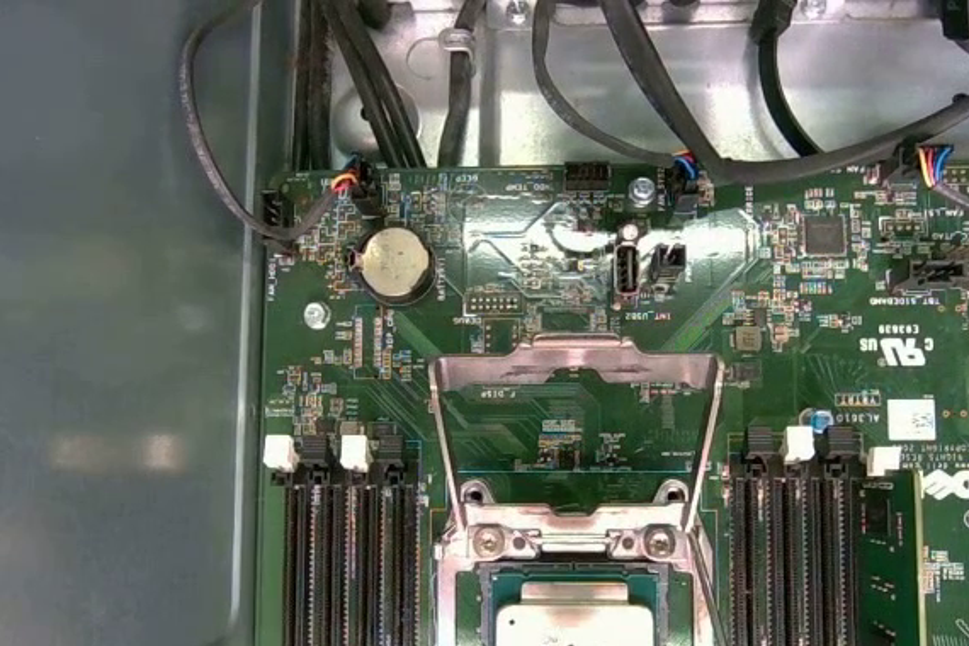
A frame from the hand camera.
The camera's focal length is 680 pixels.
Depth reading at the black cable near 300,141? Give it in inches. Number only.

8.3

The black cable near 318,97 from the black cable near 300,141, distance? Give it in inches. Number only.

0.7

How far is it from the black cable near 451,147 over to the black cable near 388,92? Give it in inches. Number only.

1.0

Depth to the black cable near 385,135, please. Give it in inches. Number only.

8.2

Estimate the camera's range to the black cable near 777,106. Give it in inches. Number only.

7.8

